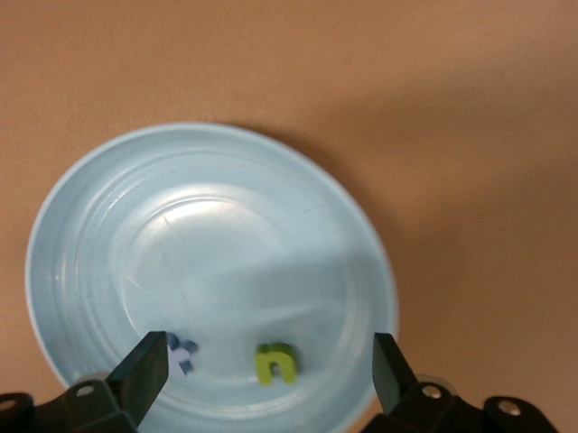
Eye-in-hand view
Is the blue plate at 201,232 positioned to the left or right of the gripper in this frame? Format: JSON
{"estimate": "left"}
How far must the jaws travel forward to reach the level of the blue plate at 201,232 (centimeters)? Format: JSON
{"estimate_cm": 3.6}
Up or down from the gripper's aim in the wrist cam: how far to the blue plate at 201,232 (centimeters)? Format: JSON Positive means up.
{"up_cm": 5.3}
